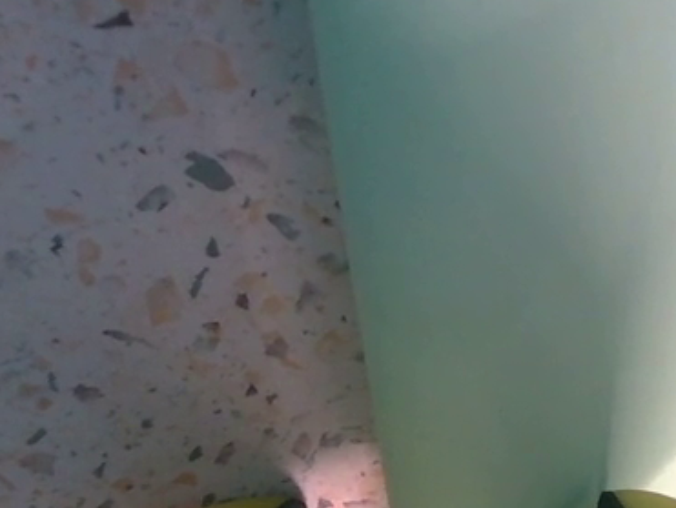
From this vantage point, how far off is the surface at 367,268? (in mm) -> roughly 81 mm
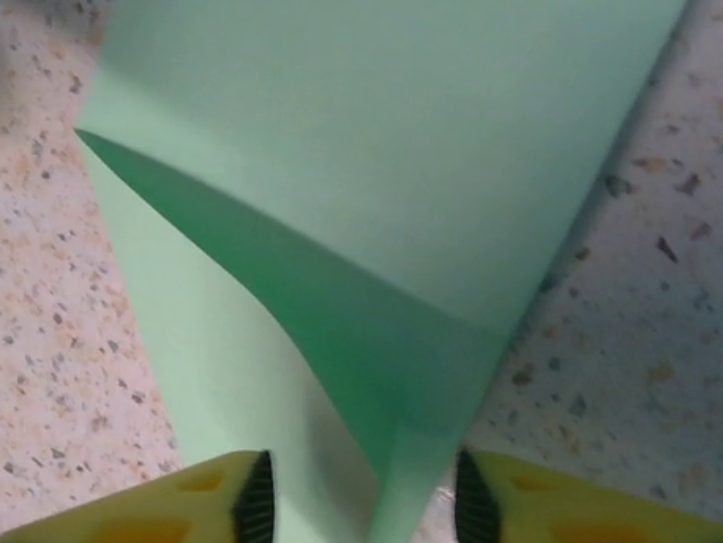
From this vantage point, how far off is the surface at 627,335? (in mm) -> roughly 98 mm
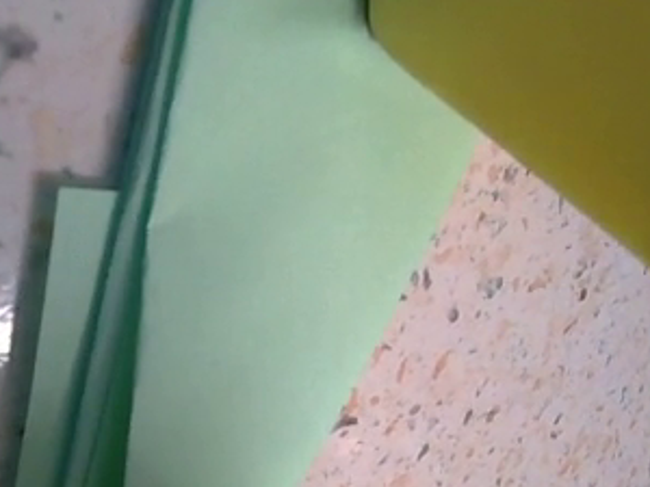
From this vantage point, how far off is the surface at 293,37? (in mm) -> roughly 74 mm
